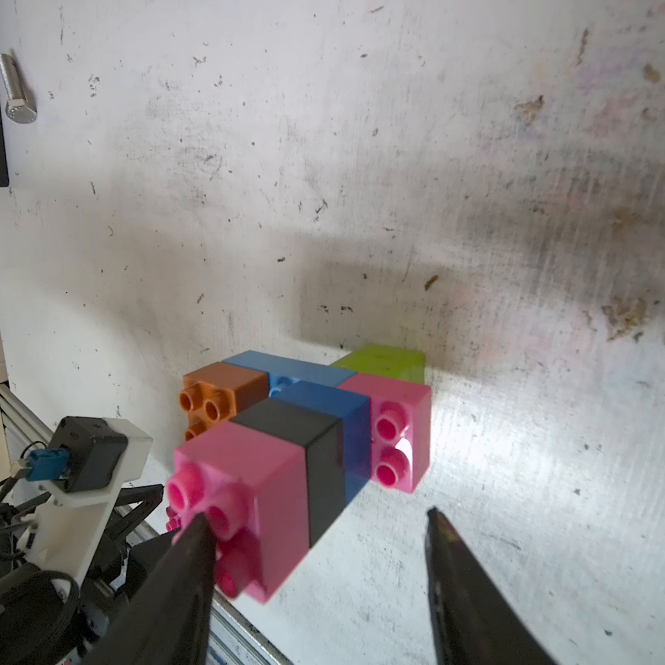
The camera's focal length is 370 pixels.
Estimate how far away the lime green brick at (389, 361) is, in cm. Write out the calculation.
Real size ≈ 3.7 cm
Endpoints: (347, 354), (424, 368)
Apparent size = √((424 - 347)² + (368 - 354)²) = 78 px
Depth = focal length × real size / apparent size = 370 × 3.7 / 78 = 17.6 cm
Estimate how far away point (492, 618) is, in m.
0.064
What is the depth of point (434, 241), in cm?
16.4
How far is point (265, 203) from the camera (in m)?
0.213
